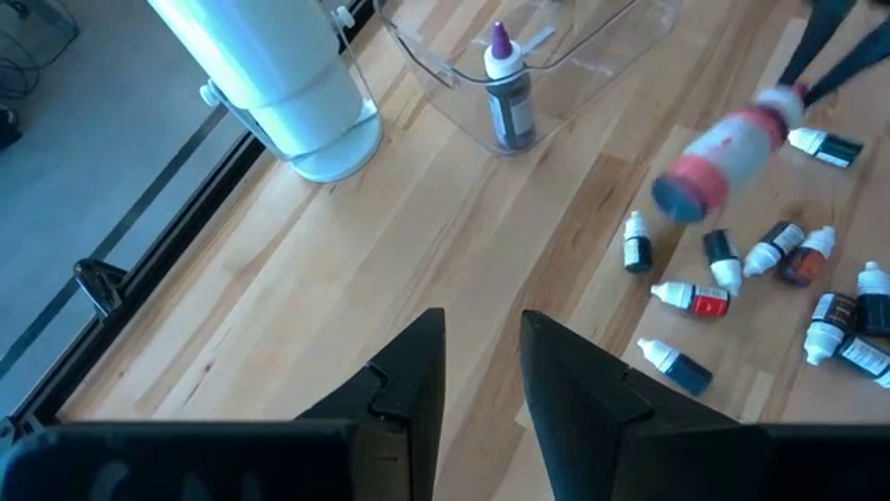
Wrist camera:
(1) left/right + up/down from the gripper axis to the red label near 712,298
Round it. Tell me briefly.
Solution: Move 17 centimeters to the right and 8 centimeters down.
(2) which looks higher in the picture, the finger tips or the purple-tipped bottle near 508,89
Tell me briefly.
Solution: In the picture, the purple-tipped bottle near 508,89 appears higher than the finger tips.
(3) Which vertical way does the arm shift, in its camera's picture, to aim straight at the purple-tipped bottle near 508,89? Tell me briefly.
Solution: Up, in the camera frame.
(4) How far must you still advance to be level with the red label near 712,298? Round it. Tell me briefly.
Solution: 18 centimeters ahead.
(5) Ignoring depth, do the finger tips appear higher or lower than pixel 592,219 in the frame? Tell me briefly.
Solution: The finger tips are lower in the frame.
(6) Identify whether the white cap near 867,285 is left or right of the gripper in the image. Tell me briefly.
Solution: Right, no doubt.
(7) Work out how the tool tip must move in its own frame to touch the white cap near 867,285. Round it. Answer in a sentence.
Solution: Move 26 centimeters to the right, 6 centimeters down and 17 centimeters forward.
